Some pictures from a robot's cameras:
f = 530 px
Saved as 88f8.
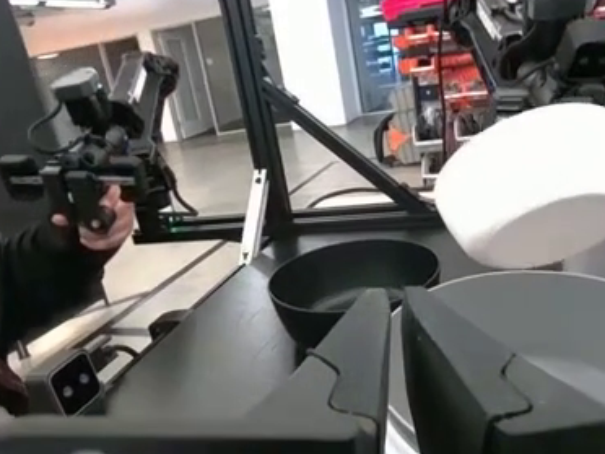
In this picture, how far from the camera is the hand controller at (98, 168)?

20.7 inches

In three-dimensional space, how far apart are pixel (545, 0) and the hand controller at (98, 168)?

18.0 inches

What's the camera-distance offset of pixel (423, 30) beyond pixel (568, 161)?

77.4 inches

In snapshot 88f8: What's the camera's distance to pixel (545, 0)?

18.6 inches

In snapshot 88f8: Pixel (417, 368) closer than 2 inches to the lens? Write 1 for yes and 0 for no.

0

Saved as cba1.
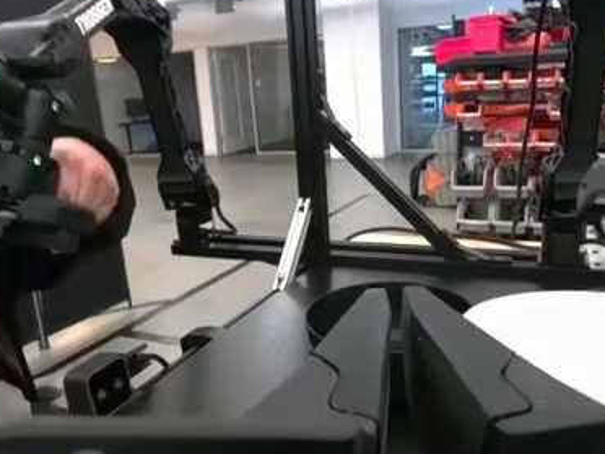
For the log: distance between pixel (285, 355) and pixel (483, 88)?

83.9 inches

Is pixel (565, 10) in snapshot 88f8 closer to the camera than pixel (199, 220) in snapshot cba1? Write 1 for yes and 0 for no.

1

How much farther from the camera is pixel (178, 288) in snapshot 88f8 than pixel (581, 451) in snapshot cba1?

117.9 inches

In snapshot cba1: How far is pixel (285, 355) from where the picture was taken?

21.5 inches

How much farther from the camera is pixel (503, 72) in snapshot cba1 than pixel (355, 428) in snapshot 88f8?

88.9 inches

